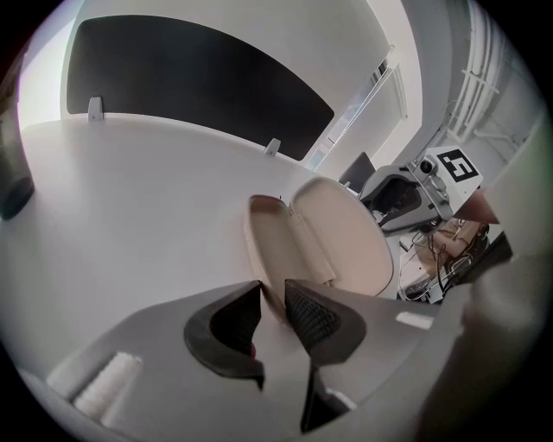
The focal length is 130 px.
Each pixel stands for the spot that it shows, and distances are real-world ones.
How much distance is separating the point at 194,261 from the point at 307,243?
128 mm

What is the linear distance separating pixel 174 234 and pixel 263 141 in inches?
15.26

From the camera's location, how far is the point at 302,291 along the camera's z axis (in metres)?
0.087

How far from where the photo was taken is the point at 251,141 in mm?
365

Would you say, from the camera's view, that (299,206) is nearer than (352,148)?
Yes

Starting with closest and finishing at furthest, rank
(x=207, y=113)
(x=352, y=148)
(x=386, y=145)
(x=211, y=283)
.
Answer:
(x=211, y=283), (x=207, y=113), (x=352, y=148), (x=386, y=145)

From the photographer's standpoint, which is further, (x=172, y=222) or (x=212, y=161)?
(x=212, y=161)

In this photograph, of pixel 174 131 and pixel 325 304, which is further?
pixel 174 131

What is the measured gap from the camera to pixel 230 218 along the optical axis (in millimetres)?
150

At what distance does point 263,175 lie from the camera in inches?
10.89

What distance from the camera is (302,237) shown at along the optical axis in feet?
0.550

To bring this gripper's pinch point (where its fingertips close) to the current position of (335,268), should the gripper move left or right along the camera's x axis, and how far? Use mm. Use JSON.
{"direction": "right", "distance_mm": 68}

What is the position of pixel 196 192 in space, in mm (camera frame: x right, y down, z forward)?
(-98, -34, 148)

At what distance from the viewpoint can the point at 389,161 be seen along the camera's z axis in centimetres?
103.5

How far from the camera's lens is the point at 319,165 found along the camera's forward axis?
2.983ft

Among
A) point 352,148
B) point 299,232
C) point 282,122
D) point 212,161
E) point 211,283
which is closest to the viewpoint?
point 211,283

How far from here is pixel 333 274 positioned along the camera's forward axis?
14.5 centimetres

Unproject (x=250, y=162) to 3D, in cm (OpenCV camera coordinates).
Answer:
(-5.8, -13.2, 28.8)

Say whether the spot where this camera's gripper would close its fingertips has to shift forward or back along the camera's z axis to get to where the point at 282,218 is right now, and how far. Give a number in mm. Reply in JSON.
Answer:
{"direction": "forward", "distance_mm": 73}

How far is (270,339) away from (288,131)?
0.494 m

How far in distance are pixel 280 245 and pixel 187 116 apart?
36.7 centimetres

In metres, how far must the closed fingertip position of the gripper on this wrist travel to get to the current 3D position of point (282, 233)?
0.066

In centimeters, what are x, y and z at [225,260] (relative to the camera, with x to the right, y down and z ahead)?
(-4.6, 3.8, 11.4)

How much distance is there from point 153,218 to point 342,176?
0.854 meters

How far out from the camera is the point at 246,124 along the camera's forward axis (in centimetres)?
31.9

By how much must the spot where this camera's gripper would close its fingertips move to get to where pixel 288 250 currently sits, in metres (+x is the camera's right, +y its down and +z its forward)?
(0.008, -0.014, 0.046)

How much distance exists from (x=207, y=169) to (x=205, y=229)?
4.61 inches
